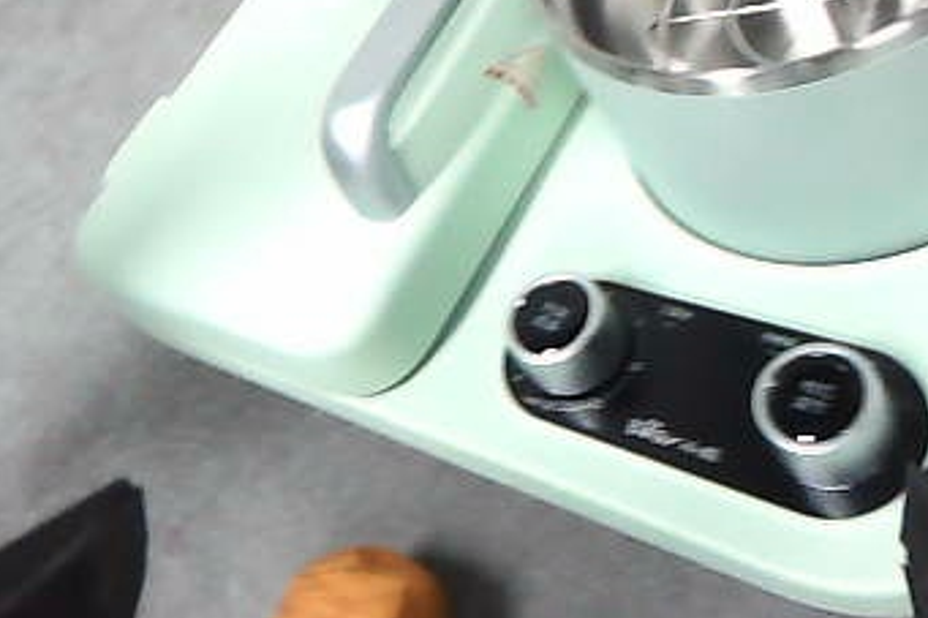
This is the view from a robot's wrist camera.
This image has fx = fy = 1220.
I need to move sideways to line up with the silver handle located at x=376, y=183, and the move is 4.7 centimetres left.
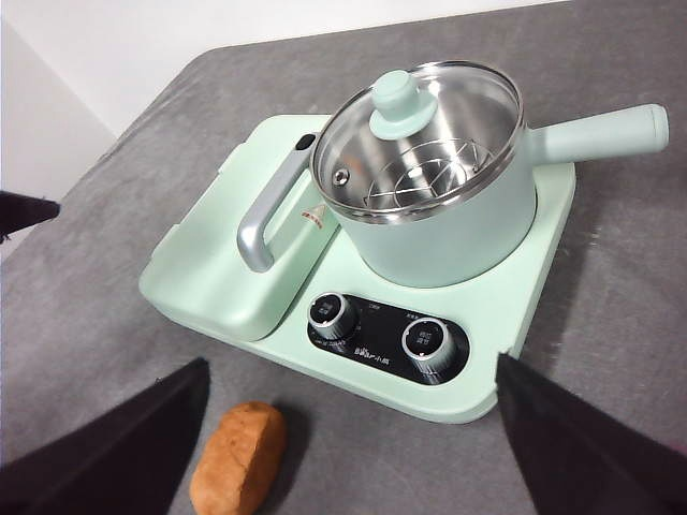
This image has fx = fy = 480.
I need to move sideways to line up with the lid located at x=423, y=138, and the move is 5.0 centimetres right.
